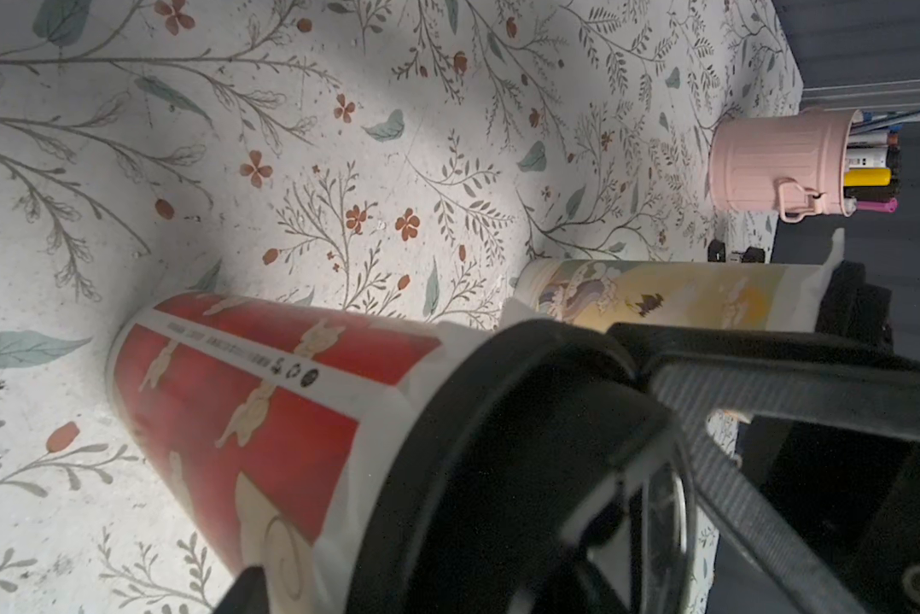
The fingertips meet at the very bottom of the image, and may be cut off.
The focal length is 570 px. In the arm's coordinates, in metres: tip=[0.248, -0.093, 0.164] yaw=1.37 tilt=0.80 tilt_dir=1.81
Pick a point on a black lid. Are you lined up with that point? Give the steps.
Black lid: at (476, 556)
Going straight down, the gripper lands at: (408, 593)
Offset right in the image ~ -0.002 m
Offset up in the image ~ 0.015 m
Image right, in the arm's axes = (cos(yaw), sin(yaw)) = (cos(1.37), sin(1.37)) = (0.199, 0.980)
Image up, in the arm's axes = (-sin(yaw), cos(yaw)) = (-0.980, 0.199)
Move = offset right * image right + offset up * image up = -0.002 * (0.199, 0.980) + 0.015 * (-0.980, 0.199) = (-0.015, 0.001) m
New position = tip + move = (0.248, -0.093) + (-0.015, 0.001) = (0.233, -0.092) m
Distance to move = sqrt((-0.015)**2 + 0.001**2) = 0.015 m
Lined up (within 0.02 m)? 0.015 < 0.02, so yes
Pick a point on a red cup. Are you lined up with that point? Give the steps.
Red cup: at (246, 432)
Going straight down, the gripper lands at: (408, 593)
Offset right in the image ~ -0.003 m
Offset up in the image ~ 0.012 m
Image right, in the arm's axes = (cos(yaw), sin(yaw)) = (cos(1.37), sin(1.37)) = (0.199, 0.980)
Image up, in the arm's axes = (-sin(yaw), cos(yaw)) = (-0.980, 0.199)
Move = offset right * image right + offset up * image up = -0.003 * (0.199, 0.980) + 0.012 * (-0.980, 0.199) = (-0.012, -0.001) m
New position = tip + move = (0.248, -0.093) + (-0.012, -0.001) = (0.236, -0.094) m
Distance to move = sqrt((-0.012)**2 + (-0.001)**2) = 0.012 m
Lined up (within 0.02 m)? 0.012 < 0.02, so yes
